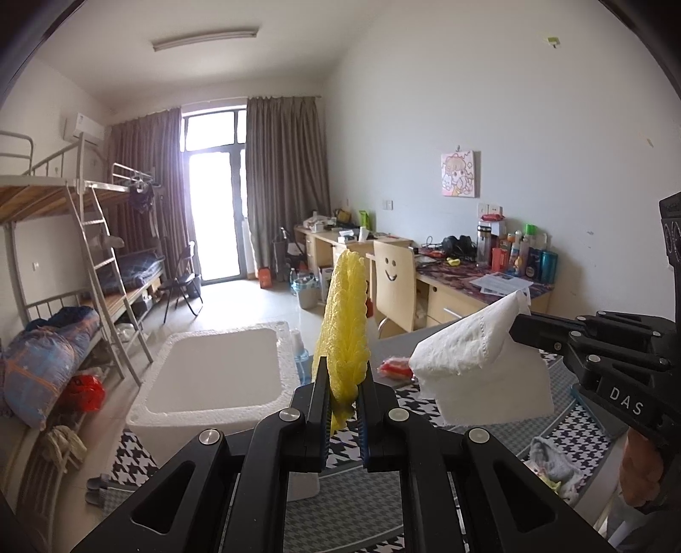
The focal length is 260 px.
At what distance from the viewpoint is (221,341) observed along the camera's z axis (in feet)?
1.029

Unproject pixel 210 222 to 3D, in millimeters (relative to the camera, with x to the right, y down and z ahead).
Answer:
(-1886, -1048, 3290)

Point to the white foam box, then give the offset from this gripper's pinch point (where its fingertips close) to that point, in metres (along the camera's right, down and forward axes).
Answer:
[221, 370], offset (-0.163, 0.065, 0.189)

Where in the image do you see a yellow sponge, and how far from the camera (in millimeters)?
(344, 327), 94 millimeters

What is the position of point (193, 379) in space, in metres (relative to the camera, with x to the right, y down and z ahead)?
(-0.203, 0.113, 0.303)

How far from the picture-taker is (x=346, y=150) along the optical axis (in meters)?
2.850

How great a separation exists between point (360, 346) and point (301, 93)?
4248 millimetres

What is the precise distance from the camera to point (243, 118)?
297.8cm

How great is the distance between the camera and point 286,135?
316.0 cm

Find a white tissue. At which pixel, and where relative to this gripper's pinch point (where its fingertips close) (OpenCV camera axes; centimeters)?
(481, 365), offset (8.9, 1.0, 1.7)

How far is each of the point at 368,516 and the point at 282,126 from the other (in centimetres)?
401.7

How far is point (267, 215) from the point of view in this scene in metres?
3.423

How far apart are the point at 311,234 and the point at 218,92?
2.654 metres

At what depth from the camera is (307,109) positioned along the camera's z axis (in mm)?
3129

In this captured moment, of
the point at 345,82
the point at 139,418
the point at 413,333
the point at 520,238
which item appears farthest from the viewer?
the point at 345,82

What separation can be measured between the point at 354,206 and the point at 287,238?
921mm

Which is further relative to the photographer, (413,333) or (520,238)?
(520,238)

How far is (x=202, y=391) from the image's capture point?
31.2 centimetres

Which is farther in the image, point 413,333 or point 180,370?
point 413,333

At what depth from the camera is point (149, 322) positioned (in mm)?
2325
